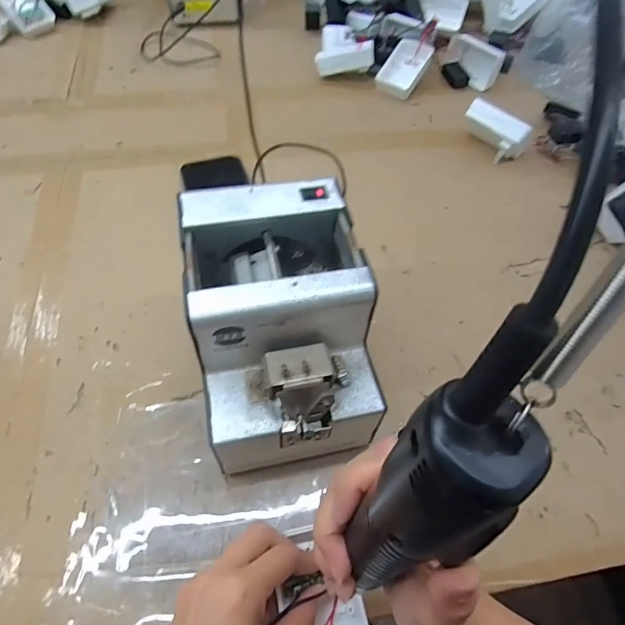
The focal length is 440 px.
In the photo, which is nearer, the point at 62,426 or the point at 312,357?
the point at 312,357

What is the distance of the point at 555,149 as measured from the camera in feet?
2.020

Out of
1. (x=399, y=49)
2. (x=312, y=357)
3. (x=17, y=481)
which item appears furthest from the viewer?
(x=399, y=49)

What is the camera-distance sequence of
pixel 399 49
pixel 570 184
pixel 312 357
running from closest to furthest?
pixel 312 357, pixel 570 184, pixel 399 49

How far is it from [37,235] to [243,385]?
34.3 cm

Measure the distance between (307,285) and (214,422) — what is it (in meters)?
0.113

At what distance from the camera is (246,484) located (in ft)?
1.159

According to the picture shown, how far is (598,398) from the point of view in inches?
16.37

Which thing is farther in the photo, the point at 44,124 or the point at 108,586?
the point at 44,124

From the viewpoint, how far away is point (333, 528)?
8.75 inches

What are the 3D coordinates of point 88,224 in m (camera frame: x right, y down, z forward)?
(-0.259, -0.102, 0.510)

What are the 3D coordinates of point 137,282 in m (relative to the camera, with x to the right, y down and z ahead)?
(-0.186, -0.031, 0.469)

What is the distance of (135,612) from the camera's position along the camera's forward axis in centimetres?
30.4

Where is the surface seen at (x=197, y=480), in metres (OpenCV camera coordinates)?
(-0.092, 0.134, 0.352)

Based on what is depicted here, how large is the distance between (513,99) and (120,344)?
687 millimetres

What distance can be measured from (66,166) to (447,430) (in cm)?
59.7

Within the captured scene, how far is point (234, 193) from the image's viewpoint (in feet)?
1.110

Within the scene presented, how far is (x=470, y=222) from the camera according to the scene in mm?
541

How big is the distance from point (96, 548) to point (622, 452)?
43.7cm

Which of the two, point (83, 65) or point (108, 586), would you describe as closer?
point (108, 586)

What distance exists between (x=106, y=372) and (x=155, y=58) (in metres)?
0.572

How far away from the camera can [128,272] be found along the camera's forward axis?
475 mm

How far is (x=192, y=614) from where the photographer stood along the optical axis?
0.245 m
